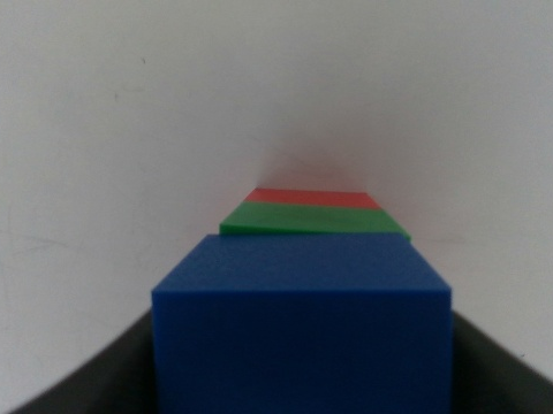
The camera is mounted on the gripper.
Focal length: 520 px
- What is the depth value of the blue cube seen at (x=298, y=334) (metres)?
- 0.100 metres.
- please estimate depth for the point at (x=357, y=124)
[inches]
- 9.0 inches.
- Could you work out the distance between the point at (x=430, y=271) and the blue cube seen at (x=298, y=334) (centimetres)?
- 3.4 centimetres.
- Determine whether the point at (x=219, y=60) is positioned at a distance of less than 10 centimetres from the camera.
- No.
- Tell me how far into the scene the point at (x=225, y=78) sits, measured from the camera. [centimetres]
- 22.7 centimetres.
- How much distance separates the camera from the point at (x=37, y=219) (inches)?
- 9.5 inches.
